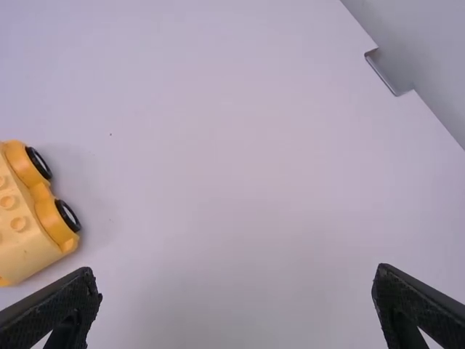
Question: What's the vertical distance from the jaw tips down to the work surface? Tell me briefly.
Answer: I'd estimate 132 millimetres.

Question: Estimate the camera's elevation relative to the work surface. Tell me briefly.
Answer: The camera is at 232 millimetres.

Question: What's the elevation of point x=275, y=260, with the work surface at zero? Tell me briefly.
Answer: It's 0 millimetres up.

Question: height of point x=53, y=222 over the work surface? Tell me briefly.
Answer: It's 32 millimetres up.

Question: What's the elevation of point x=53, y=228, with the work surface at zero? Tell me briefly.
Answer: It's 31 millimetres up.

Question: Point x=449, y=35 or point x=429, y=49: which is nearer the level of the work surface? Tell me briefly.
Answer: Point x=429, y=49 is lower.

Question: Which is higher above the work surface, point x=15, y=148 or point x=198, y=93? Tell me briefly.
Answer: Point x=15, y=148 is higher.

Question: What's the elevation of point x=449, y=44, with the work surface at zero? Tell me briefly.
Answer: It's 42 millimetres up.

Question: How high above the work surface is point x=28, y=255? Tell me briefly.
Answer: Its height is 33 millimetres.

